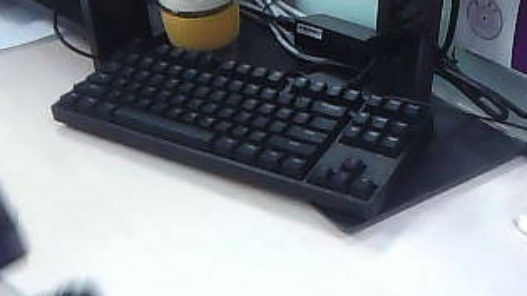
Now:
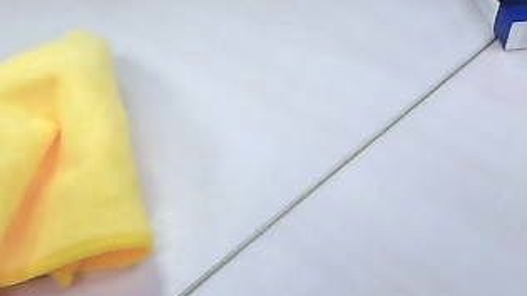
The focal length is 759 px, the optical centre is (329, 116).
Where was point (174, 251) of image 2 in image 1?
out of view
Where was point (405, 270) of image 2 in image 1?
out of view
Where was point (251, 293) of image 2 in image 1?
out of view
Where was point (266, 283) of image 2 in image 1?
out of view
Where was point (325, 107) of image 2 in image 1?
out of view
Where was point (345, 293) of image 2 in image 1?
out of view
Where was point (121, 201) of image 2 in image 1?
out of view
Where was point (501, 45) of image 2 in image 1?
out of view
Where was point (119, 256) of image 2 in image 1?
out of view
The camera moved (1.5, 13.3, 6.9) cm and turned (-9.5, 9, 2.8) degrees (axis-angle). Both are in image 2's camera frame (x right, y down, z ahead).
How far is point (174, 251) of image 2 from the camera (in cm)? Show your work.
In image 1: out of view, so can't triangulate
Depth by eye: about 34.7 cm
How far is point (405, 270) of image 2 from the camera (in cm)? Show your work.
In image 1: out of view, so can't triangulate
Depth by eye: about 34.5 cm
